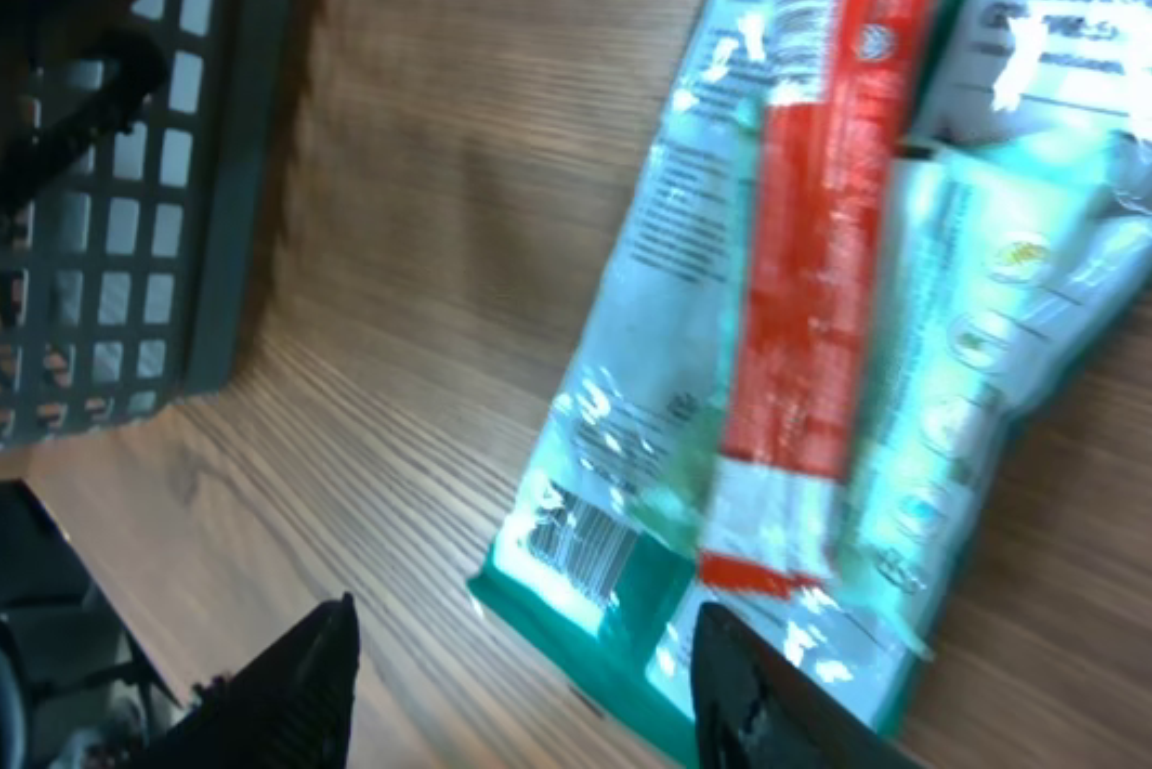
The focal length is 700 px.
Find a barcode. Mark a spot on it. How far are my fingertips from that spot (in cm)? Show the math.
Where the fingertips would meet: at (521, 635), depth ≈ 9.5 cm
Barcode: at (581, 542), depth ≈ 23.8 cm
Ahead = object depth − fingertip depth = 23.8 − 9.5 = 14.3 cm
Right of the fingertips ≈ 2.0 cm
Down from the fingertips ≈ 2.1 cm
Straight-line distance = √(ahead² + right² + down²) = √(14.3² + 2.0² + 2.1²) = 14.6 cm
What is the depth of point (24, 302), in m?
0.315
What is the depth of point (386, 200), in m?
0.323
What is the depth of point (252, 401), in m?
0.408
